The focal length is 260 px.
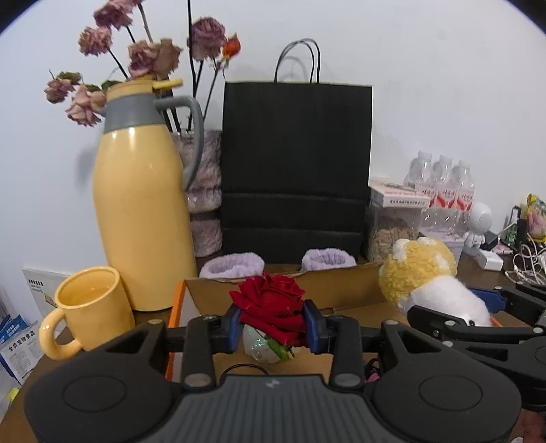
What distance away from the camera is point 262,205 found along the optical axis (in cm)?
43.9

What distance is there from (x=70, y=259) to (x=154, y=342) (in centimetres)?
84.4

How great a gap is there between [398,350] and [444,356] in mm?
17

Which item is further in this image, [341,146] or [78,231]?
[78,231]

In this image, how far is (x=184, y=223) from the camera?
0.34m

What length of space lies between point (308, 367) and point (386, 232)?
0.30m

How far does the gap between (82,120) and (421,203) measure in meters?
0.56

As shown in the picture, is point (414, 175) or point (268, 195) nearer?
point (268, 195)

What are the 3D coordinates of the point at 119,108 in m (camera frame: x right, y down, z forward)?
(-0.193, -0.172, 0.240)

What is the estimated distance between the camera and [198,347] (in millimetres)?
78

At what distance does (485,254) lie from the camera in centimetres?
44.0

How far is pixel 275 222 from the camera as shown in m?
0.45

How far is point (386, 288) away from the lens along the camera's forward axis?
197 millimetres

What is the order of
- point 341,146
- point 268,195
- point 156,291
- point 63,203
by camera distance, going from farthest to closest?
point 63,203 → point 268,195 → point 341,146 → point 156,291

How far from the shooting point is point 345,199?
1.380 ft

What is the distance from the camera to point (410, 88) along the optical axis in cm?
42.1

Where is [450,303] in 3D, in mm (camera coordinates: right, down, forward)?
(126, 41, 144)

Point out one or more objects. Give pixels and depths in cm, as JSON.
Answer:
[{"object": "open cardboard box", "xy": [341, 286], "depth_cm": 32.4}, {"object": "sheep", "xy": [427, 276], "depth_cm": 16.6}, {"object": "yellow thermos jug", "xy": [143, 211], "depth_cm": 28.0}]
